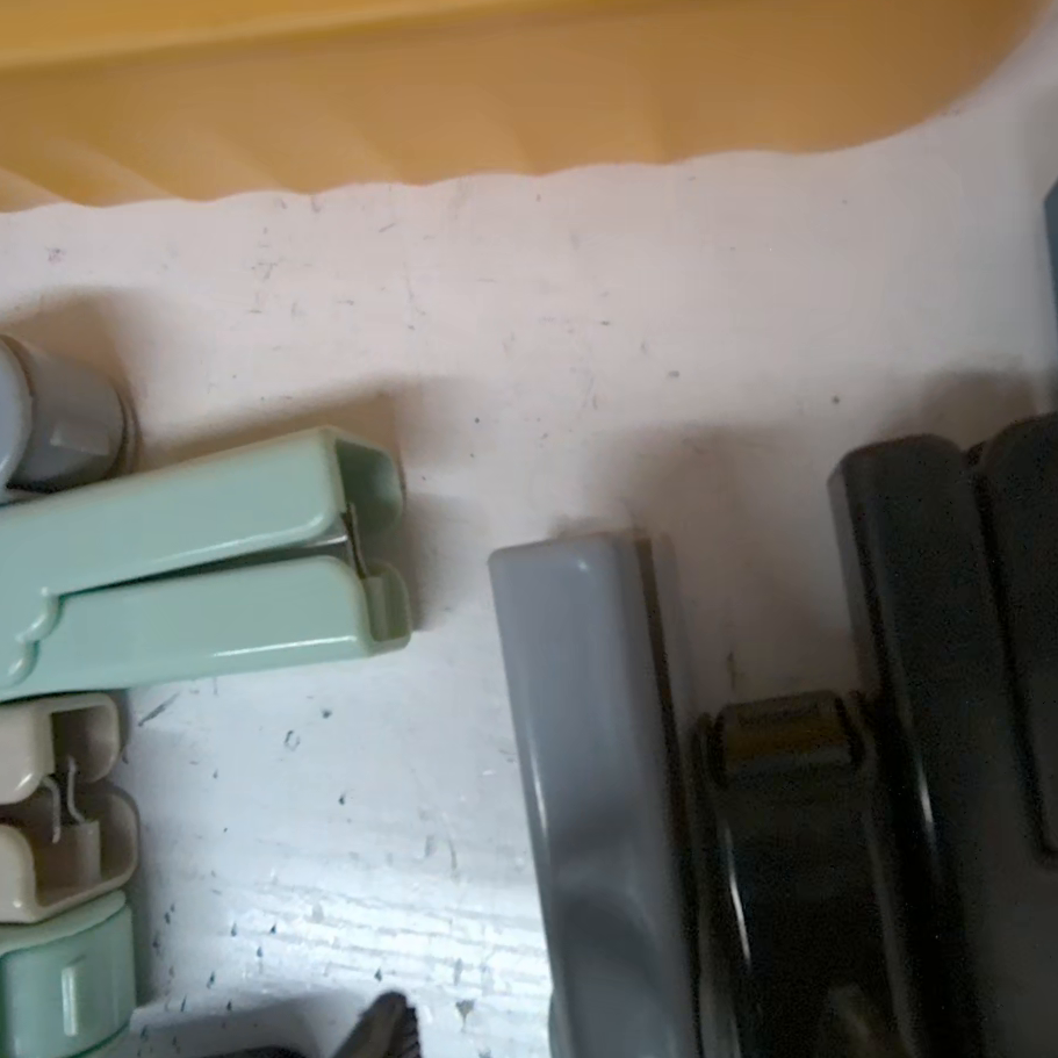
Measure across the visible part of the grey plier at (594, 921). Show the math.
Actual size ~ 2.0 cm
Edges: (544, 928), (684, 910)
Size in the image = sqrt((684 - 544)**2 + (928 - 910)**2) = 141 px
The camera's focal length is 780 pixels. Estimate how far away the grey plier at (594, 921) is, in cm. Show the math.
Distance from the camera = focal length * actual size / size in the image = 780 * 2.0 / 141 = 11.1 cm
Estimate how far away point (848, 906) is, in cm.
10.9
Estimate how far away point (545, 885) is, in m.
0.11
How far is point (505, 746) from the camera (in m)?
0.15
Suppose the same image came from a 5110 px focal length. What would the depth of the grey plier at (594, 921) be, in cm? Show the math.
Distance from the camera = focal length * actual size / size in the image = 5110 * 2.0 / 141 = 72.5 cm
